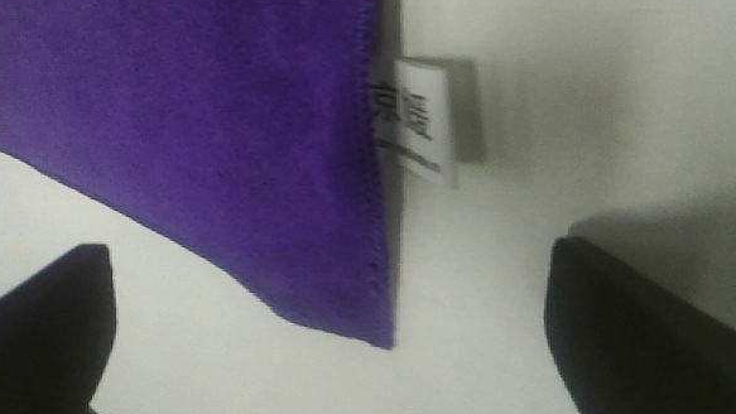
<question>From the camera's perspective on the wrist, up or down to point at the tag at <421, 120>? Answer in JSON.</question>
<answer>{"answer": "up"}</answer>
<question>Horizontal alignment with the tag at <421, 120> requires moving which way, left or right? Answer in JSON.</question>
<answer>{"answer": "right"}</answer>
